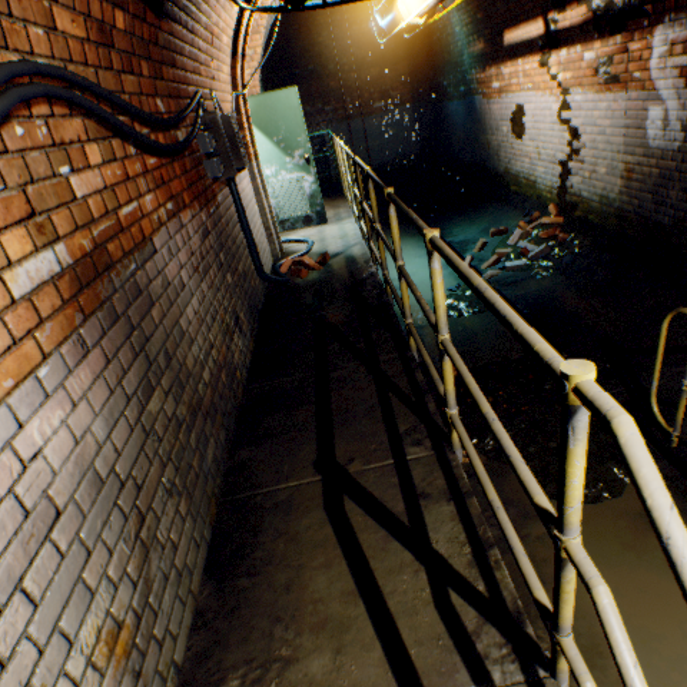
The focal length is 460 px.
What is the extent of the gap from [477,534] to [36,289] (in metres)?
1.97

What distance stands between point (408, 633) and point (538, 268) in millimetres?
5925

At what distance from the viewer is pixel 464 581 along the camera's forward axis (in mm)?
1832

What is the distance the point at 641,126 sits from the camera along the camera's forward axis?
5127 mm

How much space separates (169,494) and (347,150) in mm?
5503

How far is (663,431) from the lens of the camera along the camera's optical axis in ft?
11.3

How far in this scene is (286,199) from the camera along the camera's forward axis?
8392 millimetres

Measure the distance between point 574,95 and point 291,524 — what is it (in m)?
6.76

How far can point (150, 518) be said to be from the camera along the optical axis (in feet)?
6.12

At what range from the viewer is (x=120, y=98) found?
8.28ft

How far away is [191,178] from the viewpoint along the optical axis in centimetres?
362

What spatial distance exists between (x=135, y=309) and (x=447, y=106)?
12454 millimetres

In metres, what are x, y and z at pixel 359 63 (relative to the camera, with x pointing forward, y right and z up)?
(13.62, 0.53, 7.74)

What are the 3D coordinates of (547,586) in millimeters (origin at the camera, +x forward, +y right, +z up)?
(2685, 1294, -1538)

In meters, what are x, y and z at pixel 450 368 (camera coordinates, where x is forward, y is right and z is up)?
(2.32, 0.55, -0.14)

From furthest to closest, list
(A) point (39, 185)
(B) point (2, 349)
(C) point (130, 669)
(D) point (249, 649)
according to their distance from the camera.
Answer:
(D) point (249, 649) > (A) point (39, 185) > (C) point (130, 669) > (B) point (2, 349)

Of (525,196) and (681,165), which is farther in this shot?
(525,196)

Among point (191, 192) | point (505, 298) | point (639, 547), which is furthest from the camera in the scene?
point (505, 298)

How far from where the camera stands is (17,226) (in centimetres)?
152

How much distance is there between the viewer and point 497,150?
31.3 ft

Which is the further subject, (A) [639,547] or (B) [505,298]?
(B) [505,298]

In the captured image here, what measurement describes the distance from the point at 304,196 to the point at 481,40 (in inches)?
179

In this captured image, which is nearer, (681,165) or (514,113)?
(681,165)
